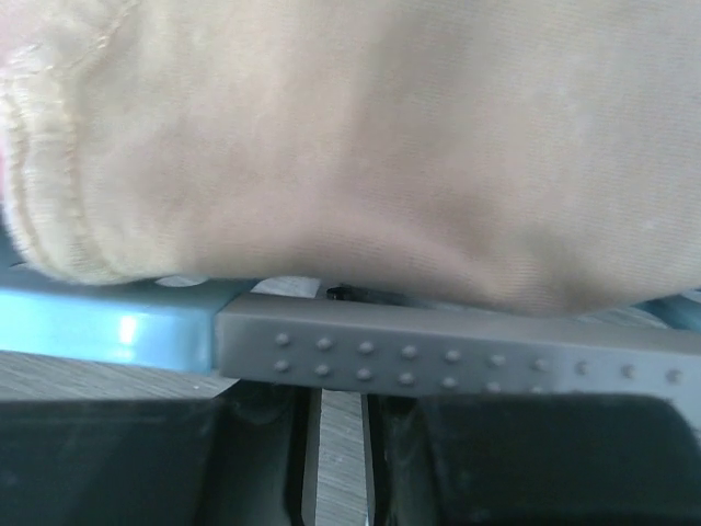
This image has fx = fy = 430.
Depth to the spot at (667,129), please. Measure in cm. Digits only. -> 7.0
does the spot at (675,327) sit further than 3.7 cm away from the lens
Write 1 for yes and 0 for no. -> 1
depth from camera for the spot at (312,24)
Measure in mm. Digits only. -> 68
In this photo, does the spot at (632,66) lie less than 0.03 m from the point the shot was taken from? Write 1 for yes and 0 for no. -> 0
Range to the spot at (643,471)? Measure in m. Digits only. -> 0.030
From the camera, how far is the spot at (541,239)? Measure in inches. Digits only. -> 2.9
